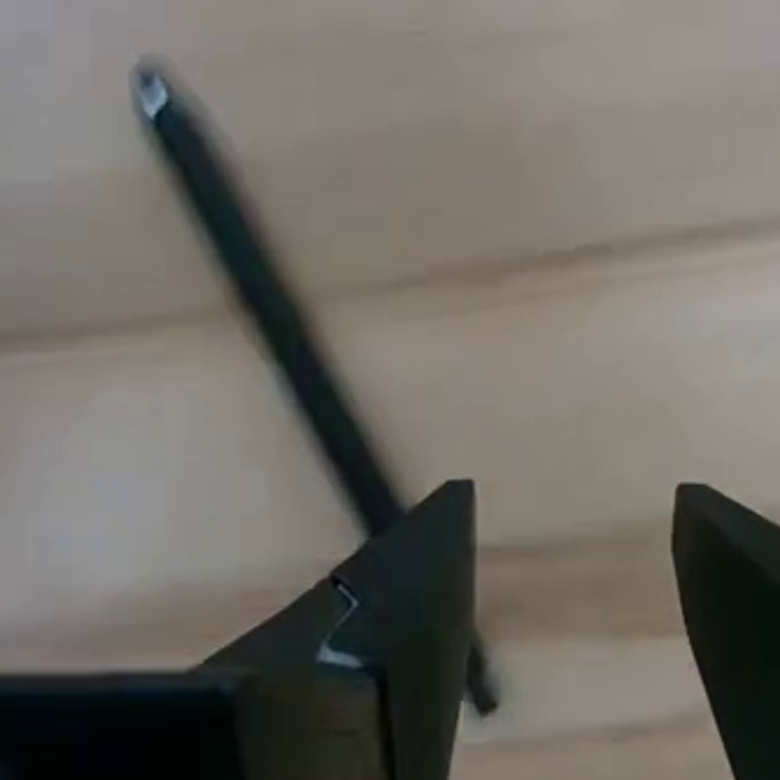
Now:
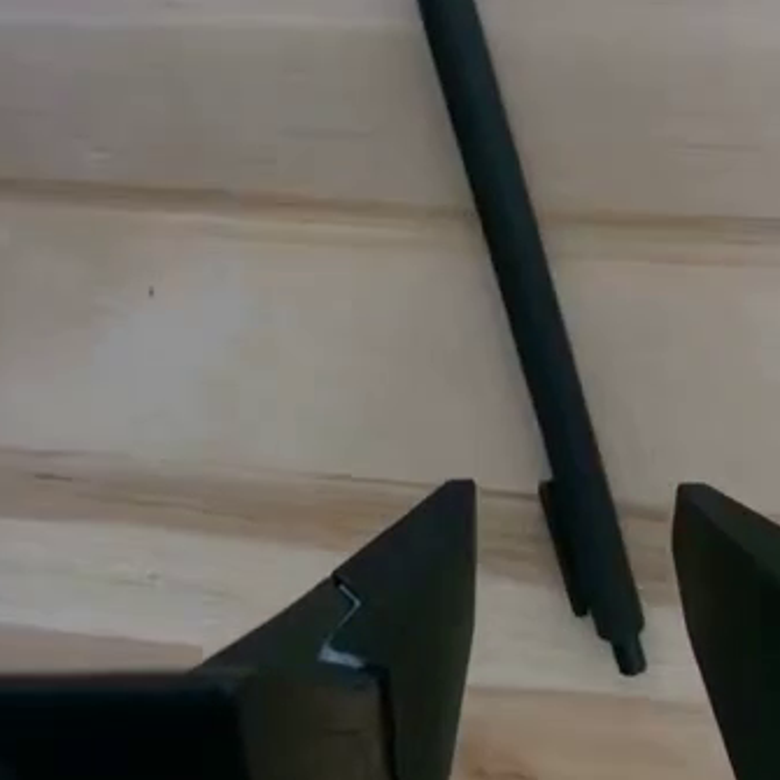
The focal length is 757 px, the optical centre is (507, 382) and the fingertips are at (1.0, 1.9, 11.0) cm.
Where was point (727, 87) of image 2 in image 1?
[448, 151]
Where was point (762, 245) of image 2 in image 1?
[510, 282]
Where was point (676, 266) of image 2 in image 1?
[439, 317]
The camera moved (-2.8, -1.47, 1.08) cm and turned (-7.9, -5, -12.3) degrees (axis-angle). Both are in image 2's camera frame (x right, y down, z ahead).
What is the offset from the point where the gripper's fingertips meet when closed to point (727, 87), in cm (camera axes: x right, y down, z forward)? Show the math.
Same point in image 1: (448, 151)
Lens distortion: small
Without the rotation = (448, 151) rotated by (7.9, 5, 12.3) degrees = (577, 31)
Parallax in x = 577 − 727 = -150 px
Pixels from centre = 577 − 507 = 70 px
Depth = (focal length × move right − pixels from centre × move ahead) ÷ parallax = (757 × (-2.8) − 70 × 1.08) ÷ (-150) = (-2119.6 − 75.6) ÷ (-150) = -2195.2 ÷ (-150) = 14.6 cm
Right of the camera = (x − centre x) × depth ÷ focal length = (727 − 507) × 14.6 ÷ 757 = 4.2 cm
Down from the camera = (y − centre y) × depth ÷ focal length = (87 − 382) × 14.6 ÷ 757 = -5.7 cm
Offset = (right, down, depth) − fingertips = (4.2, -5.7, 14.6) − (1.0, 1.9, 11.0) = (3.2, -7.6, 3.6) cm
If I closed now, would that point be between the fingertips? no
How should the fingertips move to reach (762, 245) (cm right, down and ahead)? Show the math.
Same point in image 1: (510, 282)
Lens distortion: small
Without the rotation = (510, 282) rotated by (7.9, 5, 12.3) degrees = (610, 183)
Parallax in x = 610 − 762 = -152 px
Pixels from centre = 610 − 507 = 103 px
Depth = (focal length × move right − pixels from centre × move ahead) ÷ parallax = (757 × (-2.8) − 103 × 1.08) ÷ (-152) = (-2119.6 − 111.24) ÷ (-152) = -2230.84 ÷ (-152) = 14.7 cm
Right of the camera = (x − centre x) × depth ÷ focal length = (762 − 507) × 14.7 ÷ 757 = 5.0 cm
Down from the camera = (y − centre y) × depth ÷ focal length = (245 − 382) × 14.7 ÷ 757 = -2.7 cm
Offset = (right, down, depth) − fingertips = (5.0, -2.7, 14.7) − (1.0, 1.9, 11.0) = (4.0, -4.6, 3.7) cm
If I closed now, would that point be between the fingertips? no
